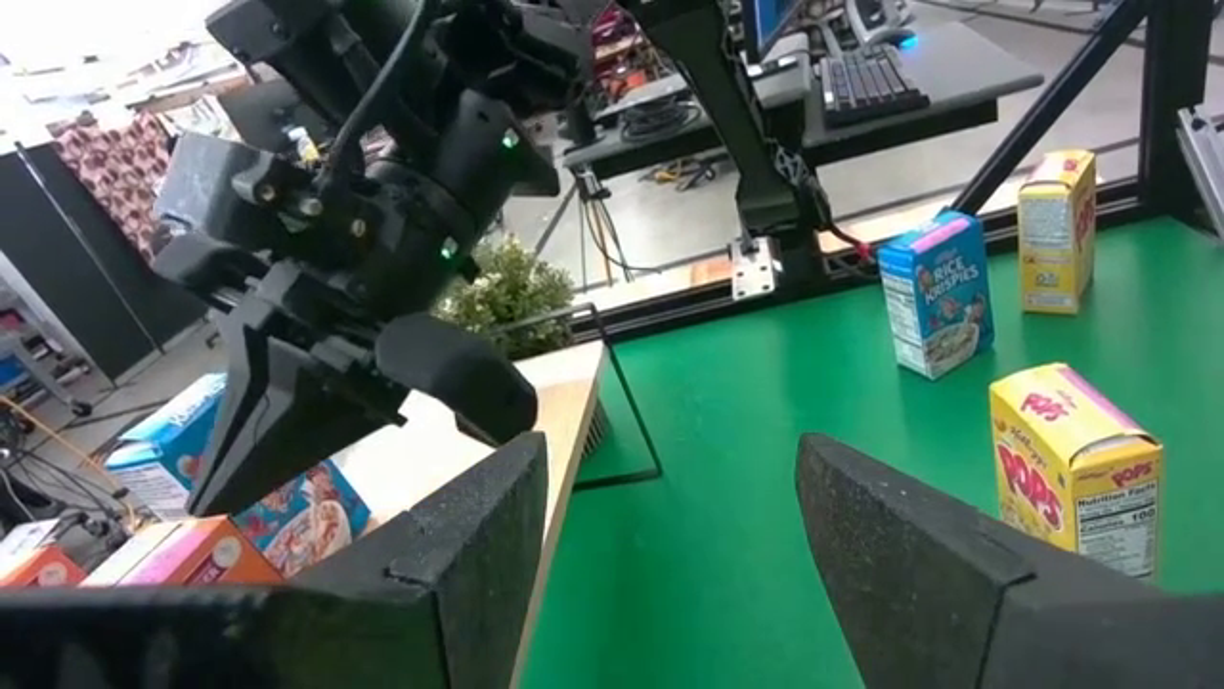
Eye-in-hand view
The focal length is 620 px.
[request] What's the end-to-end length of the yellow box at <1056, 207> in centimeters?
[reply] about 13.9 cm
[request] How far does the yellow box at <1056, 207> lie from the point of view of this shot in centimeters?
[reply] about 49.8 cm
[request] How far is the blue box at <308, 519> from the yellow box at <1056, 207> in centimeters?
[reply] about 59.2 cm
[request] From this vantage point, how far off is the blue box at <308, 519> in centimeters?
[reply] about 35.1 cm
